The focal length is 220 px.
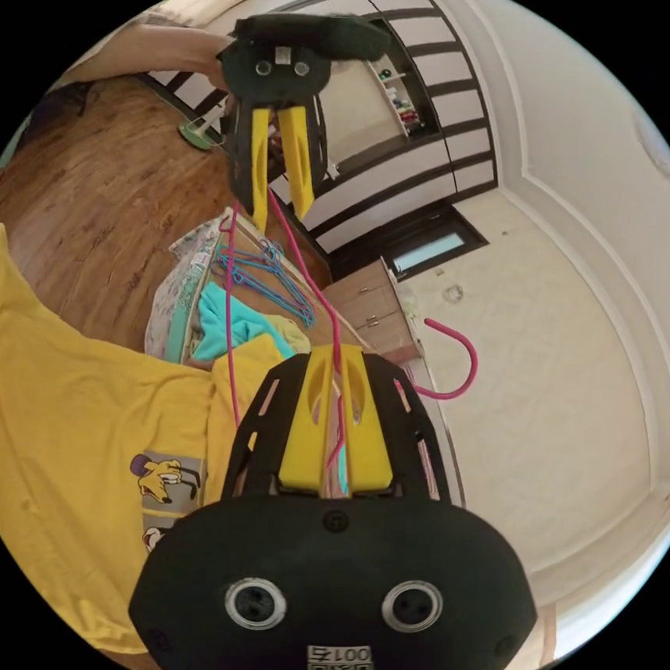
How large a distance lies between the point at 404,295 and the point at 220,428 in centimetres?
246.8

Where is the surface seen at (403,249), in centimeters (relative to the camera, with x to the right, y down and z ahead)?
(95.1, -121.4, 288.3)

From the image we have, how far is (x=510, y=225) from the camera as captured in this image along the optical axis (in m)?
2.144

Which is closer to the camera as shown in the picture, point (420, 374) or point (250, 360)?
point (250, 360)

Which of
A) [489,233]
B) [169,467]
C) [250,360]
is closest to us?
[169,467]

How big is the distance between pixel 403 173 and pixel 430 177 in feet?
1.301

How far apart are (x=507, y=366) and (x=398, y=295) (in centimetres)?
129.4

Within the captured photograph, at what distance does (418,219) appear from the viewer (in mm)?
2798

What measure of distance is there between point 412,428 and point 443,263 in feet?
9.539

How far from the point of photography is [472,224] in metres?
2.433

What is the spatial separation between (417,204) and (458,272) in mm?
1179

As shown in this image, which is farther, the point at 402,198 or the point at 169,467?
the point at 402,198

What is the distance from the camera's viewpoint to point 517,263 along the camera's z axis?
1967 mm

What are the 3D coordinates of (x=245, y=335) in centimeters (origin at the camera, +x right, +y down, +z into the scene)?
(-21.2, -0.2, 49.1)

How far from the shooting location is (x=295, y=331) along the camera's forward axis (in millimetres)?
719

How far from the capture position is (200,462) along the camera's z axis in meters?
0.253

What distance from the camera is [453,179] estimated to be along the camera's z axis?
2339mm

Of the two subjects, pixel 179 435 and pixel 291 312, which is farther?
pixel 291 312

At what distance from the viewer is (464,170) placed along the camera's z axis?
223.2 cm

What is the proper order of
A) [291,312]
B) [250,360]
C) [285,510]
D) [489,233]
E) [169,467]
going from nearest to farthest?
[285,510], [169,467], [250,360], [291,312], [489,233]

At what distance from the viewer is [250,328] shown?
19.98 inches

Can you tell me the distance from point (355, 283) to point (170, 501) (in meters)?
2.484

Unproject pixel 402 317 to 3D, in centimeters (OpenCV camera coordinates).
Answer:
(63.9, -17.6, 203.2)
